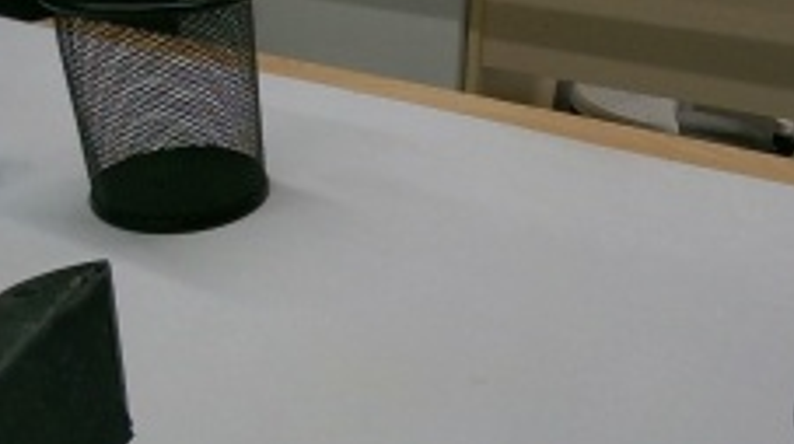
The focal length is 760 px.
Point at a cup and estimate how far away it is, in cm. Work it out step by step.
Pixel: (155, 26)
Opposite edges: (71, 100), (256, 94)
Size in pixels = sqrt((256 - 71)^2 + (100 - 94)^2) = 185 px
Actual size: about 7.5 cm
Depth = focal length * actual size / size in pixels = 760 * 7.5 / 185 = 30.8 cm
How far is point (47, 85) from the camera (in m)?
0.497
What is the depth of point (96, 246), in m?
0.318
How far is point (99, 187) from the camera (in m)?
0.330
